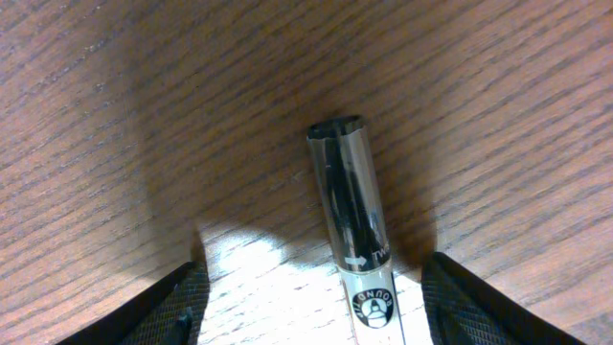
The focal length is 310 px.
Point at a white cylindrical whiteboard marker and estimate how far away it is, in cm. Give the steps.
Location: (337, 135)
Edge pixels: (331, 239), (384, 227)
Apparent size = sqrt((384 - 331)^2 + (239 - 227)^2) = 54 px
Physical size: about 1.3 cm
Depth = focal length * physical size / apparent size = 310 * 1.3 / 54 = 7.5 cm
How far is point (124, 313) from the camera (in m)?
0.06
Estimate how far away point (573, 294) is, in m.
0.10
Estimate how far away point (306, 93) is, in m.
0.08
